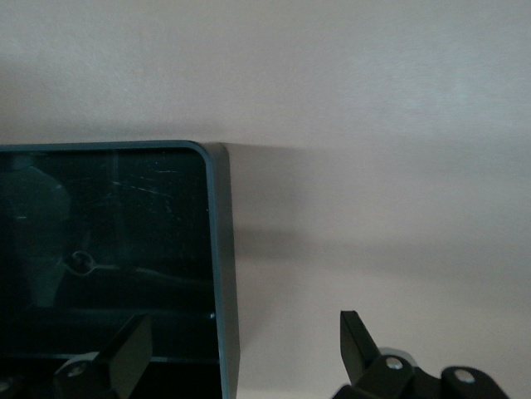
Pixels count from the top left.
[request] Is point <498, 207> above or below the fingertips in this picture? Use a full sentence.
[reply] Point <498, 207> appears above the fingertips in the picture.
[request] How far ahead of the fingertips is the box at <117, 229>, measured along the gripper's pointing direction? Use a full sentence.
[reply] To be level with the box at <117, 229>, the gripper must still advance 12.4 cm.
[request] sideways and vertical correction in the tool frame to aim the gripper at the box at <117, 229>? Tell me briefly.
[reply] Go 12.1 cm to the left and 2.1 cm up.
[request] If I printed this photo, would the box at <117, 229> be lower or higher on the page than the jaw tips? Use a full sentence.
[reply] In the photo, the box at <117, 229> appears higher than the jaw tips.
